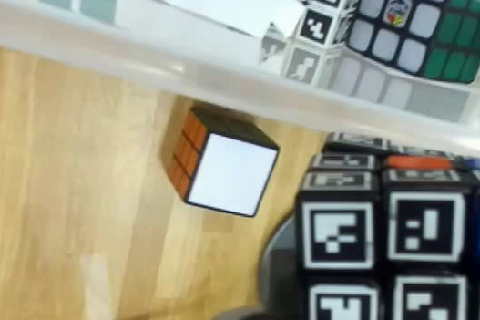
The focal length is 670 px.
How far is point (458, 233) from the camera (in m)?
0.147
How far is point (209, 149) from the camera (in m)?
0.444
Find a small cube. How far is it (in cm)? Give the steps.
Location: (222, 160)
Edges: (174, 148), (268, 179)
Size in pixels = √((268 − 174)² + (179 − 148)²) = 99 px
True size ≈ 7.2 cm
Distance = focal length × true size ÷ size in pixels = 670 × 7.2 ÷ 99 = 48.7 cm
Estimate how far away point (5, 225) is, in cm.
47.1
